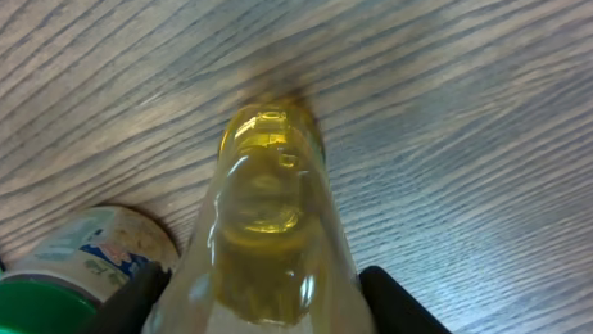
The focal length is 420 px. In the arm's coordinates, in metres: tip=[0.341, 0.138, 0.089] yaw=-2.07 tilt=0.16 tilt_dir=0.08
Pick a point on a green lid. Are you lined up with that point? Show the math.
Green lid: pixel (23, 315)
Spot straight below the gripper: (295, 149)
Error right in the picture ~ -0.082 m
Error up in the picture ~ -0.032 m
Picture right, in the arm's axes = (cos(yaw), sin(yaw)) = (cos(-2.07), sin(-2.07)) = (-0.479, -0.878)
Picture up, in the arm's axes = (-sin(yaw), cos(yaw)) = (0.878, -0.479)
Move = error right * picture right + error up * picture up = -0.082 * (-0.479, -0.878) + (-0.032) * (0.878, -0.479) = (0.011, 0.087) m
Target = tip + move = (0.341, 0.138) + (0.011, 0.087) = (0.352, 0.225) m
Length of the move = sqrt(0.011**2 + 0.087**2) = 0.088 m
Lined up (within 0.02 m)? 0.088 >= 0.02, so no
